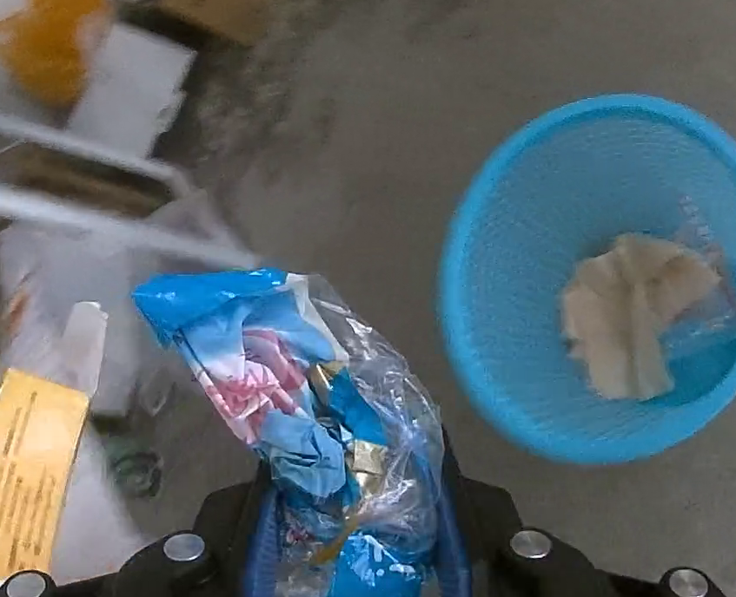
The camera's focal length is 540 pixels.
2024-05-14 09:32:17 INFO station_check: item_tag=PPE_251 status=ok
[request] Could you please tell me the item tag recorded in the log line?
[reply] PPE_251
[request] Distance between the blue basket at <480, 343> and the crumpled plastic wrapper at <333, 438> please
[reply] 311 millimetres.
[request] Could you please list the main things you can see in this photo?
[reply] There is a gripper holding crumpled plastic packaging, a blue basket with a crumpled beige item in it, a yellow item with printed text, and some blurry clutter on the left.
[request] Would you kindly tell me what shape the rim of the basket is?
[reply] The rim of the basket is round.
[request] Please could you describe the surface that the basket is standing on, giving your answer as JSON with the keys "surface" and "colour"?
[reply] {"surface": "plain floor", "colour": "grey"}
